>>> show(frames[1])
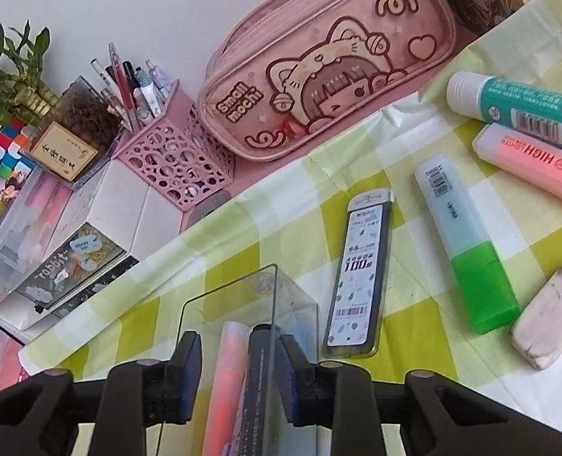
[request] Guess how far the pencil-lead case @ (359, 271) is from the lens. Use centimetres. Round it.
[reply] Approx. 23 centimetres.
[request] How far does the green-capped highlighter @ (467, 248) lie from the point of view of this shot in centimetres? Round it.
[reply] Approx. 19 centimetres.
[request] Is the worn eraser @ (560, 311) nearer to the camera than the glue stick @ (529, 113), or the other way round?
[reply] The worn eraser.
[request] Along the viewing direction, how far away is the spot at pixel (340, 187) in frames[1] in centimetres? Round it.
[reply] Approx. 30 centimetres.
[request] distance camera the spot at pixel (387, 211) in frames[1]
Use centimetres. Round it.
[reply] Approx. 25 centimetres.
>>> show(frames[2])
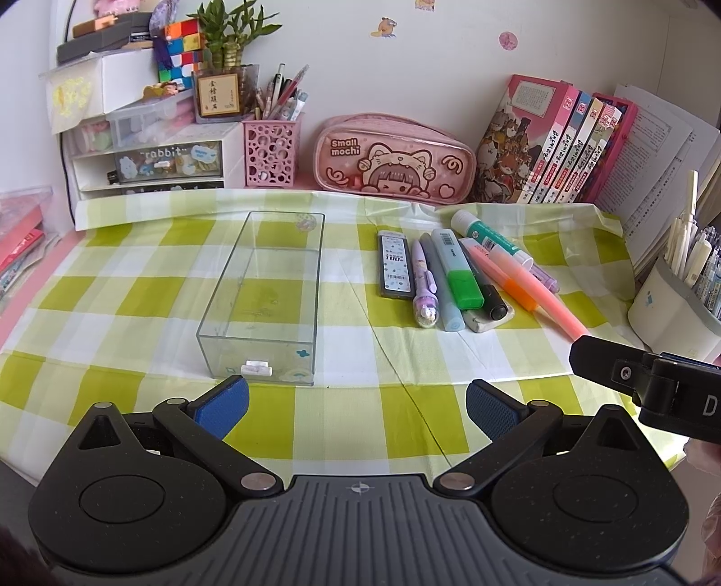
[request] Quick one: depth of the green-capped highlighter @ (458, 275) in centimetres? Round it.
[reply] Approx. 29 centimetres.
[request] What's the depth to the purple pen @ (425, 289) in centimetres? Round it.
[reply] Approx. 28 centimetres.
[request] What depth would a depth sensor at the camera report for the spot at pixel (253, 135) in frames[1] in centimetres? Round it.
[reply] Approx. 35 centimetres.
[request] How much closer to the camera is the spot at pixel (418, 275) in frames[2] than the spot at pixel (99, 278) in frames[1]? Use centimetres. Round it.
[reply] 6 centimetres.
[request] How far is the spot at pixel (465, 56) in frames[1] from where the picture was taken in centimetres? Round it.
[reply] Approx. 24 centimetres.
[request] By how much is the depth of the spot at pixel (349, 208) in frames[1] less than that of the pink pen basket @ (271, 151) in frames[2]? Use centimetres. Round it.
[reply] 14 centimetres.
